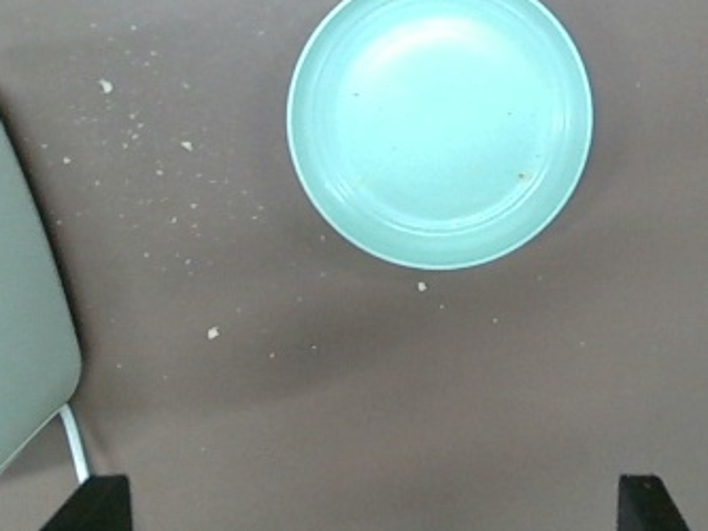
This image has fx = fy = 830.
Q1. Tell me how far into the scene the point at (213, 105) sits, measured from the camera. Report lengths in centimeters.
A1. 56.0 centimetres.

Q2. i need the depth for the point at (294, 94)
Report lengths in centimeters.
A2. 53.9 centimetres.

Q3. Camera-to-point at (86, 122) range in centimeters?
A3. 56.8 centimetres.

